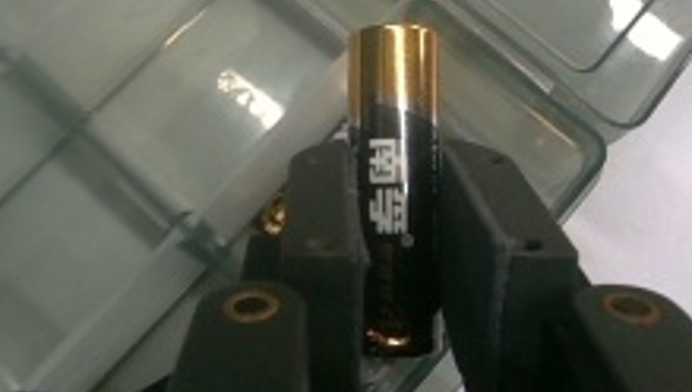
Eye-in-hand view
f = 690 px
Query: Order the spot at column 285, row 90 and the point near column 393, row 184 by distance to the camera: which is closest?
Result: point near column 393, row 184
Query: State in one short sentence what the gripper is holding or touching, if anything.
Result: The gripper is holding a black and gold battery.
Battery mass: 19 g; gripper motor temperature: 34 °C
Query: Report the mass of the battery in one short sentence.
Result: The battery's mass is 19 g.
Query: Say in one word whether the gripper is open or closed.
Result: Closed
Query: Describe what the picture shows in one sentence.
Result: A dark gripper holds a black and gold battery with white lettering above a clear plastic container with compartments.
